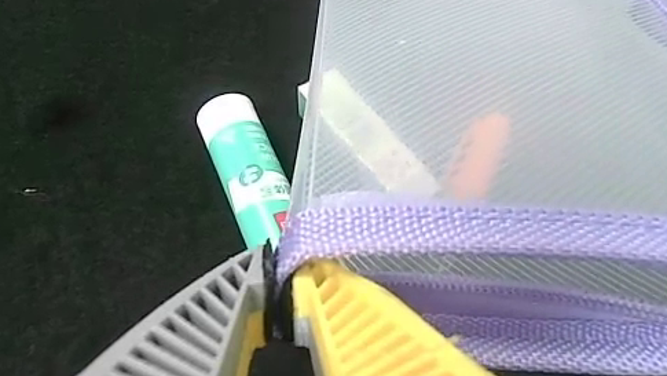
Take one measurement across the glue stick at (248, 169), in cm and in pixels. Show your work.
Actual size: about 1.9 cm
Opposite edges: (220, 181), (276, 158)
Size in pixels = sqrt((276 - 220)^2 + (181 - 158)^2) = 61 px
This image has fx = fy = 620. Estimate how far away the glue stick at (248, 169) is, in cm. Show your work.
Distance = focal length * actual size / size in pixels = 620 * 1.9 / 61 = 19.3 cm
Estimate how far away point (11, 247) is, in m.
0.199
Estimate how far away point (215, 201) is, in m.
0.210
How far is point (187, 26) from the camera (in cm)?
25.3
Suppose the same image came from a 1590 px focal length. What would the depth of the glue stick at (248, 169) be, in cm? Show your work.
Distance = focal length * actual size / size in pixels = 1590 * 1.9 / 61 = 49.5 cm
